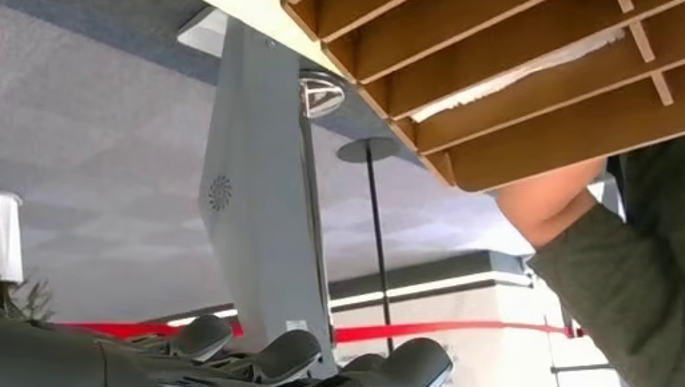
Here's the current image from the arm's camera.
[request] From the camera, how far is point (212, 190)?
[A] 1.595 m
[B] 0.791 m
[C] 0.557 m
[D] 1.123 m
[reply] A
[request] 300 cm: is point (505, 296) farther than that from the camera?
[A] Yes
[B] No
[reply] A
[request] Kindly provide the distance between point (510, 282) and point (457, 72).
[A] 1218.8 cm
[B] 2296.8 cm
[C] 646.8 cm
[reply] C
